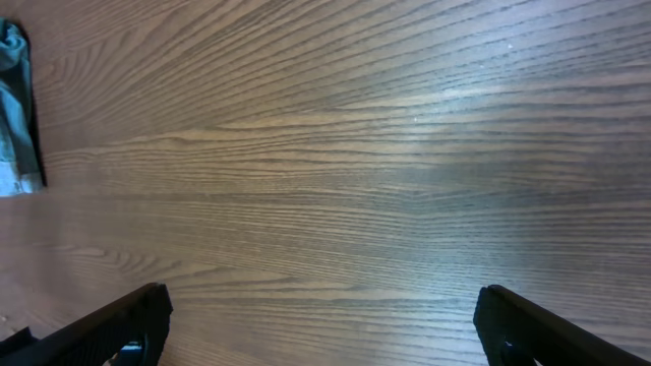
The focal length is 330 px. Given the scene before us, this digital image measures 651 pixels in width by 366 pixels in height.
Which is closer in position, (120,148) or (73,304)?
(120,148)

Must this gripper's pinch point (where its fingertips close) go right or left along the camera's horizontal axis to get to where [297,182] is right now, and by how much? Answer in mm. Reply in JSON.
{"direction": "left", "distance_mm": 23}

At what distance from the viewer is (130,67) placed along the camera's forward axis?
1.256ft

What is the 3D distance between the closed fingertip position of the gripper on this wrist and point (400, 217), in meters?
0.188

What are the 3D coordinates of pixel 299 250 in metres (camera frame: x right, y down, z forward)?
(-0.023, 0.069, 0.331)

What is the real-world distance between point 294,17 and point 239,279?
28.3cm

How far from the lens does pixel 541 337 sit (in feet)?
0.223

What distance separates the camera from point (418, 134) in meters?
0.248

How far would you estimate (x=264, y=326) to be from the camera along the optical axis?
1.260 ft

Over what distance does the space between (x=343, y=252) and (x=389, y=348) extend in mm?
101

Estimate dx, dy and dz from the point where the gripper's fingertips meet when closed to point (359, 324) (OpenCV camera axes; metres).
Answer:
(0.036, 0.104, 0.224)

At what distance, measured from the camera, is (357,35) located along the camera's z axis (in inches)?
9.88

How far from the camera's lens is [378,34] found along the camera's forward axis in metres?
0.243

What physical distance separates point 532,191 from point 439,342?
0.494 feet

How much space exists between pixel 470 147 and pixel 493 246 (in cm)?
7.6

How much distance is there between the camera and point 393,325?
301mm

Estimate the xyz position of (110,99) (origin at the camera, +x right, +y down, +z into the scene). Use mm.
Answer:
(-270, -105, 417)

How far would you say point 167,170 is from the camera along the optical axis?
398 mm

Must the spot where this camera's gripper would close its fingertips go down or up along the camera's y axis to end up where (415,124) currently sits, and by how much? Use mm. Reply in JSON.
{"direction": "up", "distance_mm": 78}

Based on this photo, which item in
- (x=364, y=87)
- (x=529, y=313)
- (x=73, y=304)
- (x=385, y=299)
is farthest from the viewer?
(x=73, y=304)

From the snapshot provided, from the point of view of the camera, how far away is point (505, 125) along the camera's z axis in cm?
21.9

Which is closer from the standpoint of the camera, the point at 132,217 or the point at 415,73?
the point at 415,73

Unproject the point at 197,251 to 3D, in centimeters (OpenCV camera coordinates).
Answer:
(-15.5, 8.7, 40.8)

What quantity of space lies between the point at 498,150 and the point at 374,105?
0.095m

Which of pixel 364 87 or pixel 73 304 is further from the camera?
pixel 73 304

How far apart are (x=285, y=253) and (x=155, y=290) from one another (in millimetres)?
257

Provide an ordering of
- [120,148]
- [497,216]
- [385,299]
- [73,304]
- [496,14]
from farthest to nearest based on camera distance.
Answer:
[73,304]
[120,148]
[385,299]
[497,216]
[496,14]
